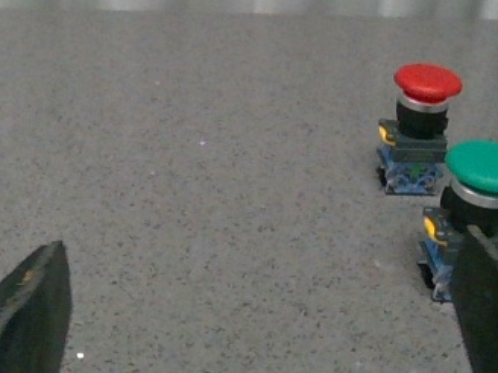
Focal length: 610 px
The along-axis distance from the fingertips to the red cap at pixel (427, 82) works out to 23.7 cm.
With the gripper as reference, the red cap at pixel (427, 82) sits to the right.
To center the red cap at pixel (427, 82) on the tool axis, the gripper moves 12.4 cm to the right and 8.5 cm down.
